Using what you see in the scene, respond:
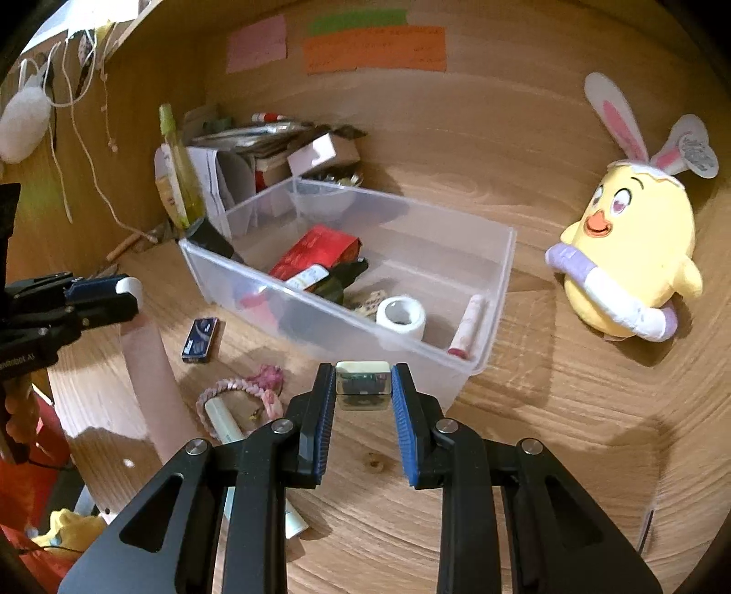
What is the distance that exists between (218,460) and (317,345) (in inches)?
5.27

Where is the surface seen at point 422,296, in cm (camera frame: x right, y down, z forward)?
(6.0, -0.7, 26.7)

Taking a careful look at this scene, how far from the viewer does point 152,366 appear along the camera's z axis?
132 mm

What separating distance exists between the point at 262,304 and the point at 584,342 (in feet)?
0.970

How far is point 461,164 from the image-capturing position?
312mm

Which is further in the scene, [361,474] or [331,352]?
[331,352]

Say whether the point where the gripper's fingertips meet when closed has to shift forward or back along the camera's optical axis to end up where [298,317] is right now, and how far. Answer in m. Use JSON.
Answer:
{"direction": "forward", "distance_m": 0.052}

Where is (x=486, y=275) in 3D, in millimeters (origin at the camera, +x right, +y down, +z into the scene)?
(124, -27, 257)

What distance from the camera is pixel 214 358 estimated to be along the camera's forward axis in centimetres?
21.9

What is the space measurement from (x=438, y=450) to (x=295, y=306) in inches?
5.01

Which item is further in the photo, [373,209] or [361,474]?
[373,209]

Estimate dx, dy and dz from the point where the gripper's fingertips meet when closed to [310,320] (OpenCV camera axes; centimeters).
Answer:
(-3.2, -2.6, 4.6)

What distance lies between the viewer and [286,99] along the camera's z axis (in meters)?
0.352

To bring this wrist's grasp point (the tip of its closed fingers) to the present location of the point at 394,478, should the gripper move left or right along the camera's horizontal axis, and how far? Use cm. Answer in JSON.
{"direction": "right", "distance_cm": 2.0}

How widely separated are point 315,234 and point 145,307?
22.8 centimetres

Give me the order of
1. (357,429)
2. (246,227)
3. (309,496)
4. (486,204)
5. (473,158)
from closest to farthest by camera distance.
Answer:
(309,496) < (357,429) < (246,227) < (473,158) < (486,204)

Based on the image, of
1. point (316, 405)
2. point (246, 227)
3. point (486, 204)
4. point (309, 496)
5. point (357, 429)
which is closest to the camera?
point (316, 405)

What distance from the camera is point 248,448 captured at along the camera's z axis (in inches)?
2.46

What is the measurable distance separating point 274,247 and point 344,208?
95 mm

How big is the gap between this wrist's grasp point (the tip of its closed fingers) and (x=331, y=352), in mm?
65

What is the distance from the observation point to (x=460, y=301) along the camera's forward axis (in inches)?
10.18

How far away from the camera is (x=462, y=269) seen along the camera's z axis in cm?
27.0

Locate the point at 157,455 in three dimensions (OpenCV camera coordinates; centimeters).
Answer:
(-15.3, 11.5, 15.0)

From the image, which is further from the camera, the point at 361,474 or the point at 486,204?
the point at 486,204

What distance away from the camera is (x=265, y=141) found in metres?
0.295

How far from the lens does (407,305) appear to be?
22.0 cm

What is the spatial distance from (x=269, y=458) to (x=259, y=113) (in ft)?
1.673
